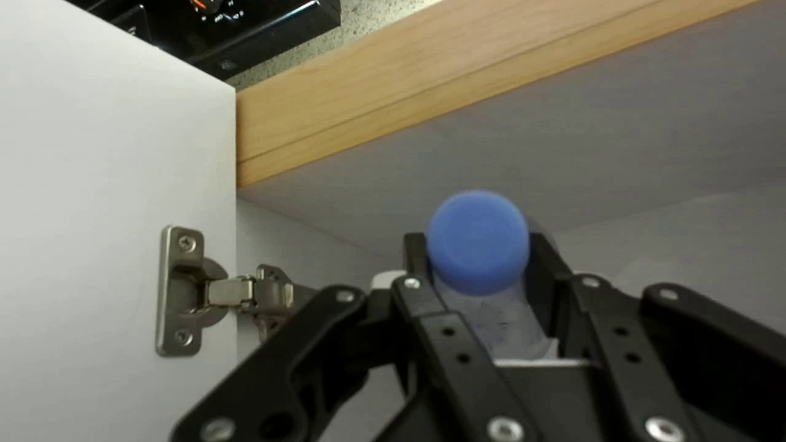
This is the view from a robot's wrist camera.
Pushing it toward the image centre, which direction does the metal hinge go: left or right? right
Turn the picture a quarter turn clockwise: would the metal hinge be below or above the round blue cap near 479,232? above
